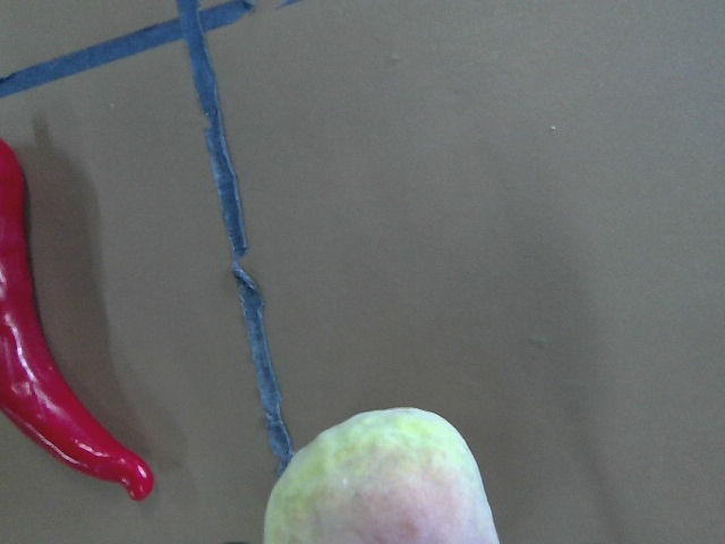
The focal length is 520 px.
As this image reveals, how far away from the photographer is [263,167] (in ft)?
0.727

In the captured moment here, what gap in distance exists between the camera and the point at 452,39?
0.214 metres

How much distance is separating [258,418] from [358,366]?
0.047 metres

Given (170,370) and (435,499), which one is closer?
(435,499)

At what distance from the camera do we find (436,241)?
210 millimetres

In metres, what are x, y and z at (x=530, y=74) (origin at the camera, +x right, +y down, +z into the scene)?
(0.067, -0.078, 0.209)

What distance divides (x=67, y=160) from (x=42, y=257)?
45 millimetres

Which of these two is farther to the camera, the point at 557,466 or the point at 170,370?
the point at 170,370

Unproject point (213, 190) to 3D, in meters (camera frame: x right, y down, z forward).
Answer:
(-0.064, -0.034, 0.224)

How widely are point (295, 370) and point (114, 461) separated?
80mm

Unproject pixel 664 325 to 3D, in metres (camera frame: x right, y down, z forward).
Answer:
(0.113, 0.021, 0.197)

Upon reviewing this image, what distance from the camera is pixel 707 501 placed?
191 mm

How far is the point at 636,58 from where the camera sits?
0.669ft

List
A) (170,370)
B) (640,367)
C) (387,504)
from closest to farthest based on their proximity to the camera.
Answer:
1. (387,504)
2. (640,367)
3. (170,370)

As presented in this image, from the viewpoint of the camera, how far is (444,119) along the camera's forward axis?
0.213 metres

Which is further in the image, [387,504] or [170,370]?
[170,370]

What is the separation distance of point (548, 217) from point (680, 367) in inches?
2.91

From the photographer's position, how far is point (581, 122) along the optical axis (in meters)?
0.205

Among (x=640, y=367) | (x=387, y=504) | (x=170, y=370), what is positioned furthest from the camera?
(x=170, y=370)

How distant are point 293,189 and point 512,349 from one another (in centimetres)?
10.9

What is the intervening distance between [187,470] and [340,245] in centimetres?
11.3

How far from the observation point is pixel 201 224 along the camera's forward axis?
22.4cm

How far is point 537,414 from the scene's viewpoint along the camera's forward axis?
0.201 meters
